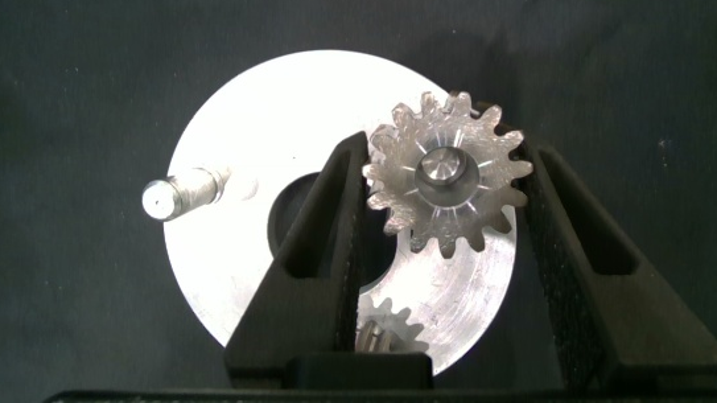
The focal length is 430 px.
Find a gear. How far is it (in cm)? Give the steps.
Position in the image: (440, 172)
Edge pixels: (436, 238), (460, 93)
Apparent span = √((460 − 436)² + (238 − 93)²) = 147 px
Physical span ≈ 3.6 cm
Depth = focal length × physical span / apparent span = 430 × 3.6 / 147 = 10.5 cm
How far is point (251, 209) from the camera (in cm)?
16.5
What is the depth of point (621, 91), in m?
0.15
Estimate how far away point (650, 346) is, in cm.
6.4
